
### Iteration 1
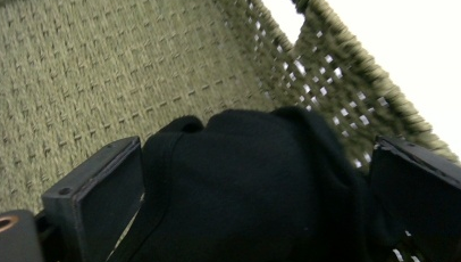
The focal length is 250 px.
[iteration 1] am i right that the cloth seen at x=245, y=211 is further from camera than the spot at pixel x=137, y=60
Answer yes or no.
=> no

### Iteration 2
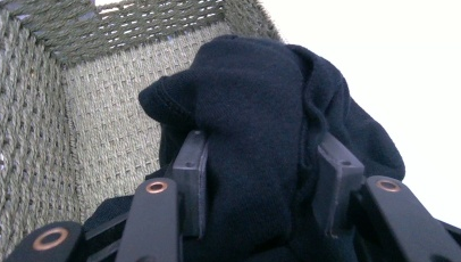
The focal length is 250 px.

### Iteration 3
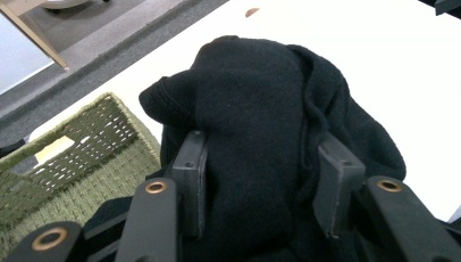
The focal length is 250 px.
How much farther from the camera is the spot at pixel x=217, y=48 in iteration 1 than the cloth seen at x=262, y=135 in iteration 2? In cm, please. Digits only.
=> 15.7
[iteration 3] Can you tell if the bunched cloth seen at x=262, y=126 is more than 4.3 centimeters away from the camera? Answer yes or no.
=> yes

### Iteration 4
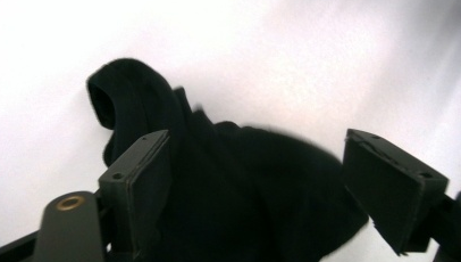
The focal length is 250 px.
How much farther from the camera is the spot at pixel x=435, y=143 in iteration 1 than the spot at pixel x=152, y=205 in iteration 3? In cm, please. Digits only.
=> 2.1
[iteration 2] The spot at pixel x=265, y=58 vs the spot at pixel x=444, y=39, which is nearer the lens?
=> spot at pixel x=265, y=58
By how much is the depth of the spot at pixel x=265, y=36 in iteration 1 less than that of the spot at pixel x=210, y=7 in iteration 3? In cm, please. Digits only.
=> 129.2
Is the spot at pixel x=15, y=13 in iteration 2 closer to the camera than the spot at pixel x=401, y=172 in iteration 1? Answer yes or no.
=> no
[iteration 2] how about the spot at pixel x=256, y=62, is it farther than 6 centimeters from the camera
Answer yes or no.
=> yes
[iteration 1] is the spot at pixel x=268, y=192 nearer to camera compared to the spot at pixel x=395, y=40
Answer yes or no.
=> yes
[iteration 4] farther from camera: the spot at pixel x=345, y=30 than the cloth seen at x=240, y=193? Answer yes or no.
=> yes
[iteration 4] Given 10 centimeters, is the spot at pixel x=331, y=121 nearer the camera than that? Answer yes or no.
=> no
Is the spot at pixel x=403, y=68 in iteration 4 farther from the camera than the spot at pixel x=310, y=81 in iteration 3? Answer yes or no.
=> yes
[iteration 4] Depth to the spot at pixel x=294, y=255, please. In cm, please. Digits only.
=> 17.4
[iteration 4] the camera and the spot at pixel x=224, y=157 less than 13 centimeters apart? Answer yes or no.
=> no
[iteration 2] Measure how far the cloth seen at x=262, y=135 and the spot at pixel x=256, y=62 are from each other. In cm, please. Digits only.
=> 3.1
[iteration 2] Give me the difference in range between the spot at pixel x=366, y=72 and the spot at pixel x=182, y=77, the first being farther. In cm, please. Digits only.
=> 24.5
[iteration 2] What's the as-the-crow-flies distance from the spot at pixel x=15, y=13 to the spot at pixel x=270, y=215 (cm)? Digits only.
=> 34.7
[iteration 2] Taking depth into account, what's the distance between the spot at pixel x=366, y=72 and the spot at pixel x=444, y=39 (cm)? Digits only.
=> 14.2
